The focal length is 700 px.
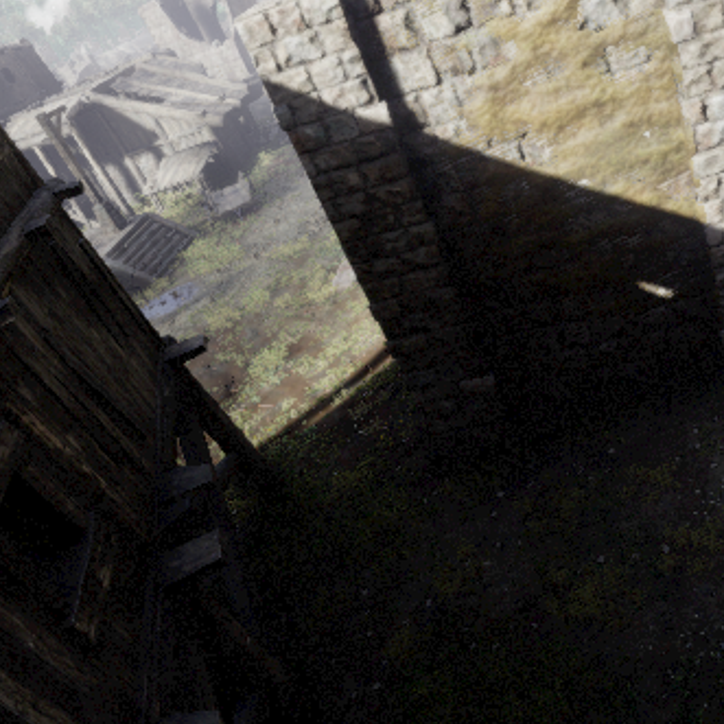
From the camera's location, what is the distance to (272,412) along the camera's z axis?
17266 mm

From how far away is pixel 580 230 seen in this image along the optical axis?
905cm

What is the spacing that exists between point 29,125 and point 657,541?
115 feet

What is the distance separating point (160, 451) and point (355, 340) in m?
9.49

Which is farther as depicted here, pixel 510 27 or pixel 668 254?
pixel 668 254

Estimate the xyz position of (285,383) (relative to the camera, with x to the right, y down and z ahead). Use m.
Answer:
(-1.82, 0.52, 18.23)

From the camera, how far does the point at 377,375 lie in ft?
52.0

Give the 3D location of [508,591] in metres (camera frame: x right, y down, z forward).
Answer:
(1.98, 3.03, 9.24)

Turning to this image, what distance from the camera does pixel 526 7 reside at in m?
7.57

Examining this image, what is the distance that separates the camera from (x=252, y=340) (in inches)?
817

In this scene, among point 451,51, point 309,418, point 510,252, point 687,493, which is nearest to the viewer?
point 451,51

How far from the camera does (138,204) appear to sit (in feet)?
121

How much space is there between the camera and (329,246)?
22927mm

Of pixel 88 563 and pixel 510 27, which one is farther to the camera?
pixel 510 27

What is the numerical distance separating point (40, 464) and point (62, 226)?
4484 mm

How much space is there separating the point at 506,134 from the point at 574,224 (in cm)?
154

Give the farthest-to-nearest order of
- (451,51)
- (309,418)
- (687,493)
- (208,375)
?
(208,375), (309,418), (687,493), (451,51)

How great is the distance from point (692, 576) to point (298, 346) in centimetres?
1348

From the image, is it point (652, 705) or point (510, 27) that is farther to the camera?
point (510, 27)

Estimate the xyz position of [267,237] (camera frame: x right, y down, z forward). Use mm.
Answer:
(-3275, -4600, 26113)

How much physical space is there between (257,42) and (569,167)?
405 cm

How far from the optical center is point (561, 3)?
24.3 feet

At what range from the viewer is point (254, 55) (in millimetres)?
8383
